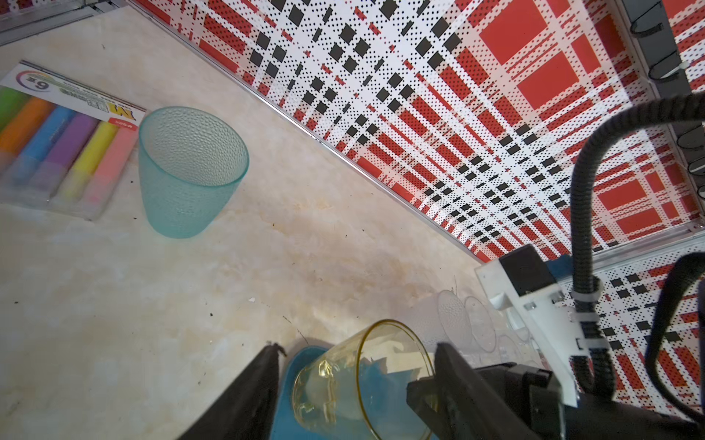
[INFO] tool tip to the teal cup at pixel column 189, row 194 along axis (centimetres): 12.3
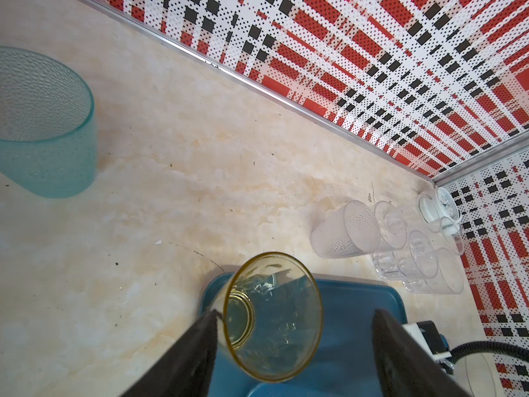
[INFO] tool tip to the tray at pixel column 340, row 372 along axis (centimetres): 12.0
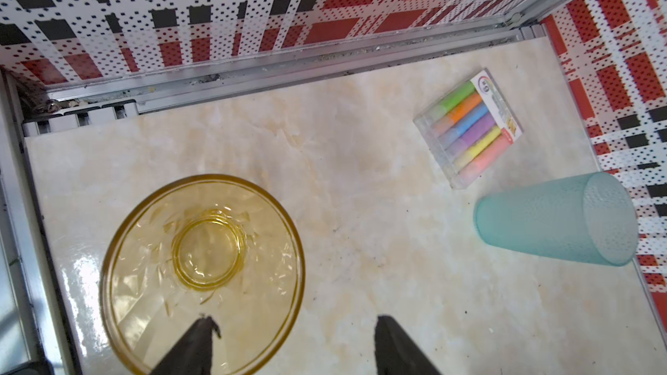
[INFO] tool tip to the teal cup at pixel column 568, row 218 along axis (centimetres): 14.1
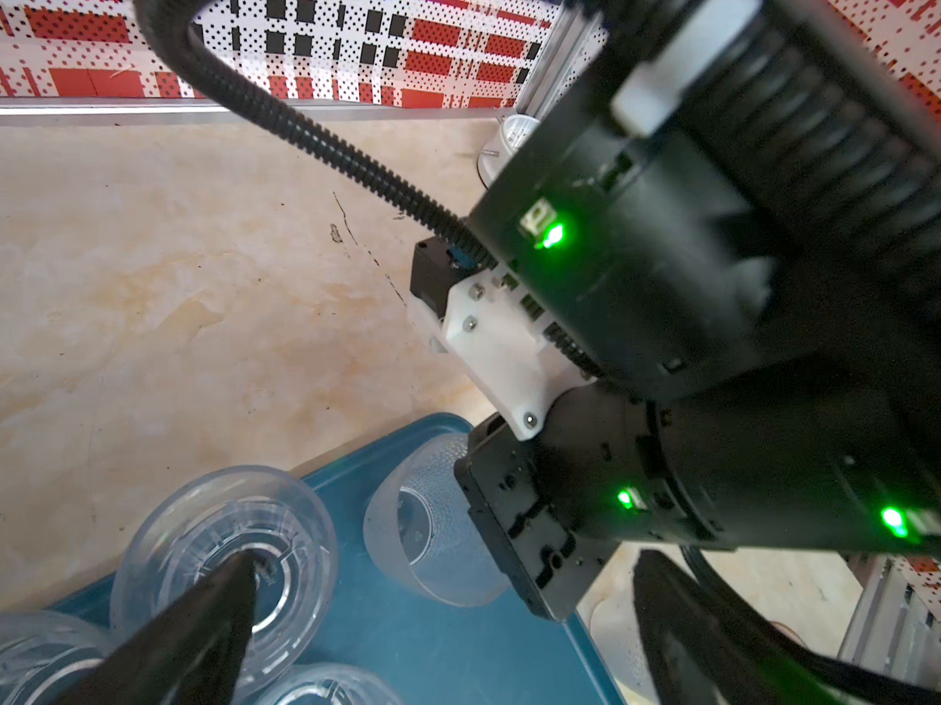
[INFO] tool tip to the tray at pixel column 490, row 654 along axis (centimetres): 9.1
